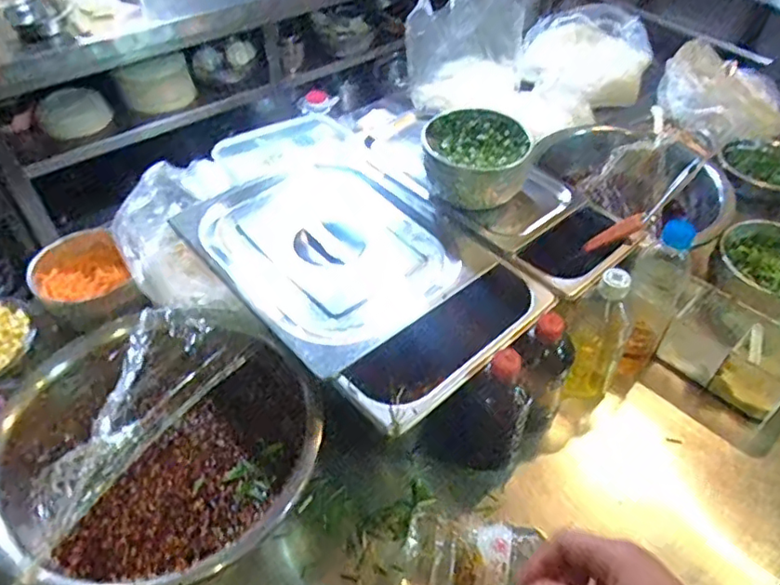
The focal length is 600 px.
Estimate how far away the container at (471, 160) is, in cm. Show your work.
Endpoints: (423, 158), (533, 158)
Real span ≈ 14.2 cm
Span in the image = 533 - 423 = 110 px
Distance from the camera = focal length * real span / span in the image = 600 * 14.2 / 110 = 77.5 cm
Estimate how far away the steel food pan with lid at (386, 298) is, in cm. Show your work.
Endpoints: (249, 180), (458, 389)
Real span ≈ 35.1 cm
Span in the image = sqrt((458 - 249)^2 + (389 - 180)^2) = 296 px
Distance from the camera = focal length * real span / span in the image = 600 * 35.1 / 296 = 71.1 cm
